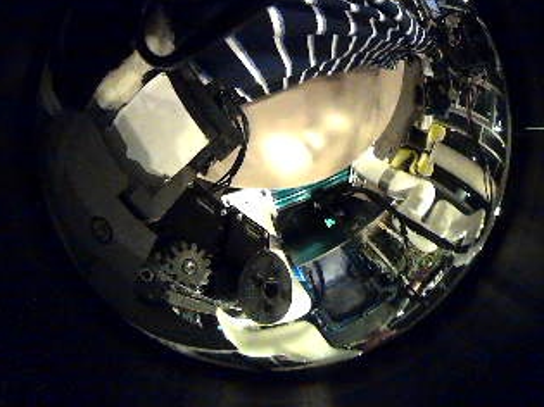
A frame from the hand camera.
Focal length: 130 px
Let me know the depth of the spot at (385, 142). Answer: approximately 146.9 centimetres
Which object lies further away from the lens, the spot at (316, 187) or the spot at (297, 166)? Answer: the spot at (316, 187)
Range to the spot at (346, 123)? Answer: approximately 24.9 centimetres
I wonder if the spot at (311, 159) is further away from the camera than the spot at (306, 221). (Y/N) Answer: N
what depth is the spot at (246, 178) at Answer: approximately 27.9 centimetres
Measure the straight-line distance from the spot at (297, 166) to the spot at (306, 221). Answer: approximately 28.7 centimetres
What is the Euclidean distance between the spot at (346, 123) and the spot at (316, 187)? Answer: approximately 25.2 centimetres
